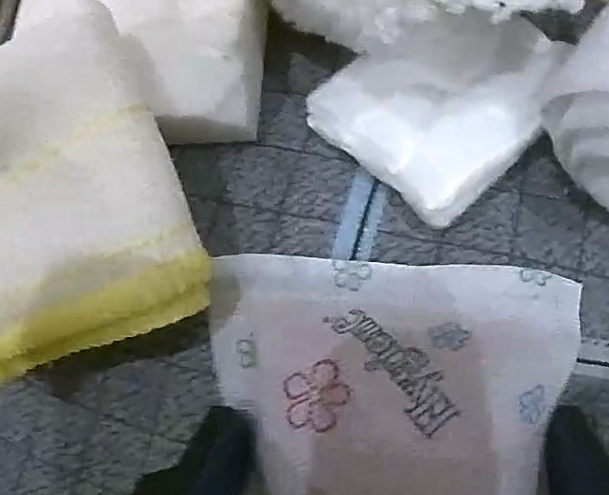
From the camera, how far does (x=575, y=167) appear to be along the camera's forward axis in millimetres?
110

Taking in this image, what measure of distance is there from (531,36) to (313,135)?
2.34 inches

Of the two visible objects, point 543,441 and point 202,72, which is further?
point 202,72

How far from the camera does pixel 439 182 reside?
12.0 centimetres

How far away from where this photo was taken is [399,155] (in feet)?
0.409

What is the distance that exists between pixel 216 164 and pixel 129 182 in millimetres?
37

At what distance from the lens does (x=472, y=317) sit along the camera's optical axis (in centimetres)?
11.4

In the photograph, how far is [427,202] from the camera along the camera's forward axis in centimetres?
12.0

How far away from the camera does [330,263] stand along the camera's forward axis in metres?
0.129

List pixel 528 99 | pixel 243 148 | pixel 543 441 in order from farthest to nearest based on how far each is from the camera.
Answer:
pixel 243 148 → pixel 528 99 → pixel 543 441

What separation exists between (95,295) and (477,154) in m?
0.086

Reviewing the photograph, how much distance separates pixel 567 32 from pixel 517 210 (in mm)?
58

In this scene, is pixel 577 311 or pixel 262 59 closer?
pixel 577 311

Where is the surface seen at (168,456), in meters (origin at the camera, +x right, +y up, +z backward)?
(-0.032, -0.047, -0.123)

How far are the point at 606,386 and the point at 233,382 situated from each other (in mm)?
82

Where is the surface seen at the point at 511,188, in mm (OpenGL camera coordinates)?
(49, 14, -130)

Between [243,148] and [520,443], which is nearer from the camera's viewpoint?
[520,443]

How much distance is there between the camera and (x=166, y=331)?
0.133 metres

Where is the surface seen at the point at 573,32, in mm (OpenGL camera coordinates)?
(73, 61, -140)

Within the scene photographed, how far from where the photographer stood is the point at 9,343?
0.365 feet

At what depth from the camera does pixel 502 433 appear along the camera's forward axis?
0.104 m

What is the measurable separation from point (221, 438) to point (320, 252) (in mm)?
50

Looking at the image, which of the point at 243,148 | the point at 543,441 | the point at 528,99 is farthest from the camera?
the point at 243,148
